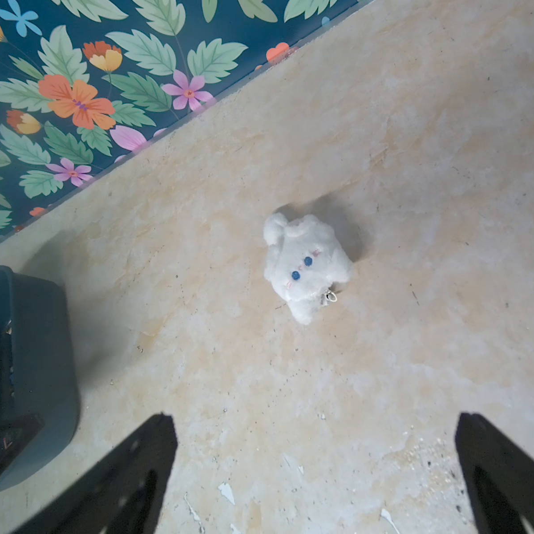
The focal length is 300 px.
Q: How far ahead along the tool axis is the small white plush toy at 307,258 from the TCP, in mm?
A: 158
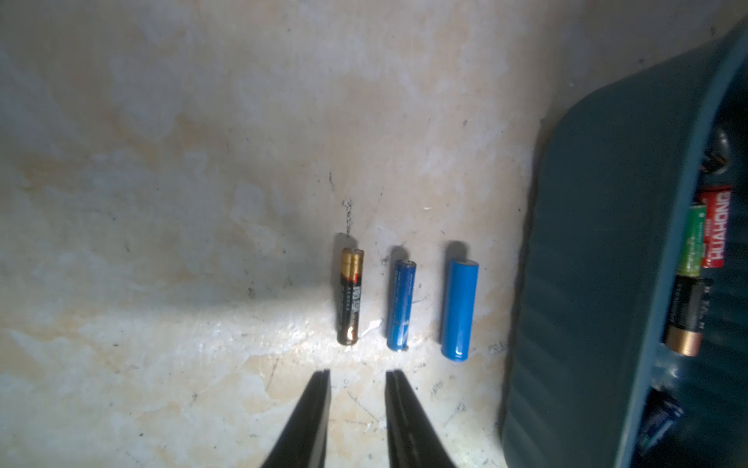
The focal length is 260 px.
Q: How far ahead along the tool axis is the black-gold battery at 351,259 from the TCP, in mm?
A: 38
